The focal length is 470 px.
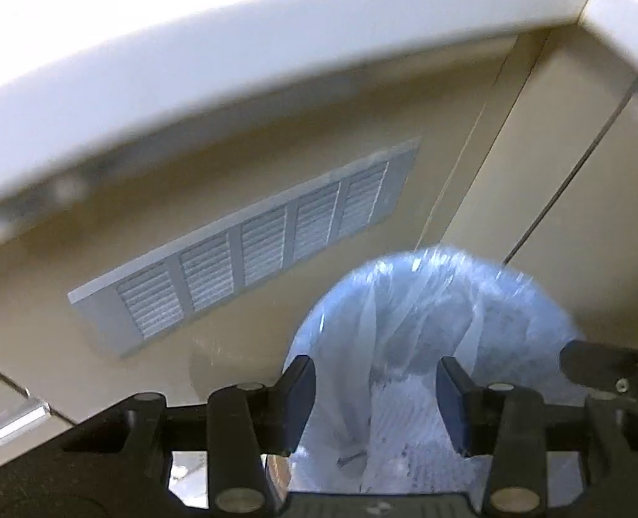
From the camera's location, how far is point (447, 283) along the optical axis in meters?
0.37

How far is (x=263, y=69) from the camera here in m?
0.14

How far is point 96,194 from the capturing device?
17.1 cm

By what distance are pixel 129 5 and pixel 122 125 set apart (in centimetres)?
3.5

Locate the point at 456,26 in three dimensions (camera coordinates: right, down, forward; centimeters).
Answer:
(5.6, -10.0, 17.7)

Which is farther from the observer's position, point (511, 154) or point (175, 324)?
point (511, 154)

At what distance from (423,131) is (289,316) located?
7.44 inches

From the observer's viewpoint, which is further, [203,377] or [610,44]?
[203,377]

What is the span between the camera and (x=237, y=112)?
182 mm

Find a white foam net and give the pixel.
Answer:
(408, 413)

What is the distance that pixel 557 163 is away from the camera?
31.9cm

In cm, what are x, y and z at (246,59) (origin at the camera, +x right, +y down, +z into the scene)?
(-2.4, -6.2, 13.6)

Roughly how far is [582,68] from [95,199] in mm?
301

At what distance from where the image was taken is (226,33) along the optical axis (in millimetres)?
123

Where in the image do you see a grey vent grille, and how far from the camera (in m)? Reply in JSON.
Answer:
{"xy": [251, 256], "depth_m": 0.283}

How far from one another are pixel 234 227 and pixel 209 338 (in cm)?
11.9

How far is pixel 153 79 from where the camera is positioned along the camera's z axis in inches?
4.78

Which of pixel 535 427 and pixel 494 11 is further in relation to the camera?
pixel 494 11

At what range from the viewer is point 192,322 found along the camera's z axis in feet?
0.99

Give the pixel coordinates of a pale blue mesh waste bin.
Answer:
(523,319)
